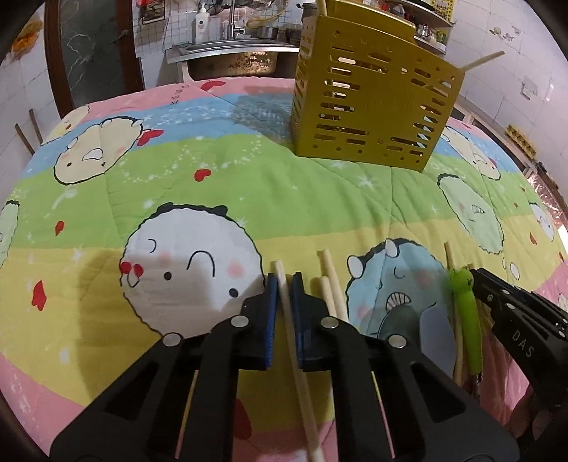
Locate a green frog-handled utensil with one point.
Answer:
(467, 312)

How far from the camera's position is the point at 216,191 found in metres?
0.156

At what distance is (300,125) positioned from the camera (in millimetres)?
174

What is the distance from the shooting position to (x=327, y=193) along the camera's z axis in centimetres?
16.7

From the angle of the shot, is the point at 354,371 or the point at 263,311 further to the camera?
the point at 263,311

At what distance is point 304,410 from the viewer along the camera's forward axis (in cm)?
7.9

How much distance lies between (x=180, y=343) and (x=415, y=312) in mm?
130

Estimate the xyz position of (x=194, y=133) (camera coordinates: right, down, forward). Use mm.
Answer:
(-93, -96, 198)

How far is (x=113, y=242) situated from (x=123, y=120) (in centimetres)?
21.2

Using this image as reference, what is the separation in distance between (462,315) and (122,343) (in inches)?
8.29

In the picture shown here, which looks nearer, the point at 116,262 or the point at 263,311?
the point at 263,311

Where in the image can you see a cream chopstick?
[289,320]

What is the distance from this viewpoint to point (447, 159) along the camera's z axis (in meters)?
0.237

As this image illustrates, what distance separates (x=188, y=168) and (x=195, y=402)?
16.9 cm

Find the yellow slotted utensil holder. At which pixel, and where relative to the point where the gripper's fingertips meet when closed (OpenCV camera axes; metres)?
(369, 106), offset (0.073, -0.136, 0.025)

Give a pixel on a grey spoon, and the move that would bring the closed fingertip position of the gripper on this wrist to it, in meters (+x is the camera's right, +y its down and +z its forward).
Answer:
(401,326), offset (0.071, 0.026, -0.022)

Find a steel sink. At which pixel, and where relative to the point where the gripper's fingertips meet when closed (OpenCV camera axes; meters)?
(231,56), offset (-0.229, -0.772, 0.594)

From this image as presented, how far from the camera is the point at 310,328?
79 mm

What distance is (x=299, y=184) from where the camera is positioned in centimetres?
16.9

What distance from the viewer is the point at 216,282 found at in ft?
0.384

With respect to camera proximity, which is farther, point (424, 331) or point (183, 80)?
point (183, 80)

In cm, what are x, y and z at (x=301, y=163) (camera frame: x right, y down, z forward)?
(1.6, -5.4, 18.5)
